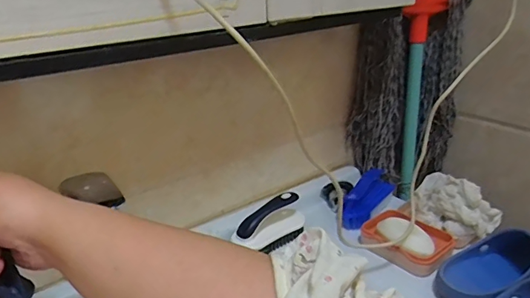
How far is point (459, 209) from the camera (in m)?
0.63
